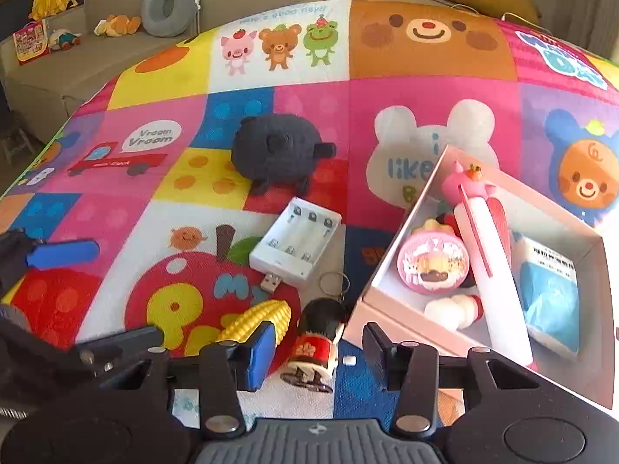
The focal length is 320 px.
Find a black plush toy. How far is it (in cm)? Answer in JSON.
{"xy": [275, 148], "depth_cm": 27.4}
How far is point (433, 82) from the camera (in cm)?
30.2
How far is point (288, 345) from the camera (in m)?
0.214
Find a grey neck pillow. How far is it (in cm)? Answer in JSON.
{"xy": [171, 1], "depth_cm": 92.9}
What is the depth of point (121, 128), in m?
0.395
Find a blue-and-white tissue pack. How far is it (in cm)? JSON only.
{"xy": [545, 275], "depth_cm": 22.3}
